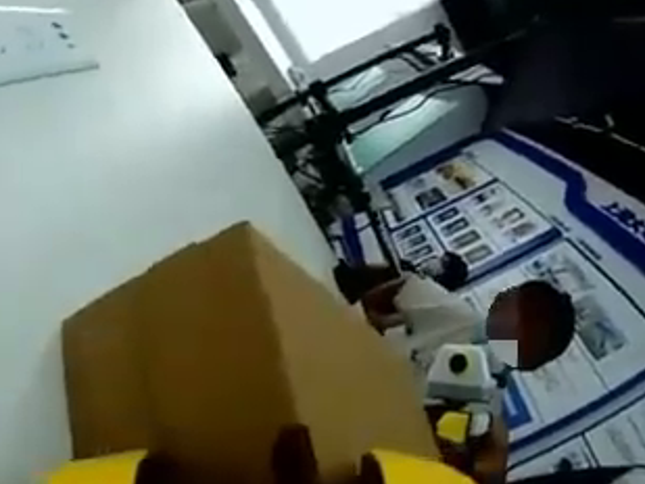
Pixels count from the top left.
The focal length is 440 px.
Prompt: Give the 3D distance separating the spot at pixel (370, 61) and the spot at pixel (149, 92). In meters, please.
Response: around 1.50 meters

Prompt: Is the distance from the camera to the spot at pixel (591, 220) greater than the distance to the spot at pixel (44, 63)? (yes/no)
Response: yes

Prompt: So how far is the spot at pixel (554, 213) from the spot at pixel (591, 295)? In meters, please.
Response: around 0.92 meters

Prompt: From the viewpoint of this shot, is the spot at pixel (591, 295) under 5 meters away? (yes/no)
Response: yes

Prompt: Using depth, how far is the spot at pixel (591, 220) from the spot at pixel (193, 55)? In meters, please.
Response: around 2.84 meters

Prompt: How far does the spot at pixel (149, 92) lie from the point of view of this shot? In meters, please.
Response: around 0.35 meters

Prompt: Guess how far the spot at pixel (370, 61) is from the lens. In meters, please.
Response: around 1.67 meters

Prompt: Depth of the spot at pixel (554, 213) from the viewer? In meters, please.
Response: around 2.83 meters

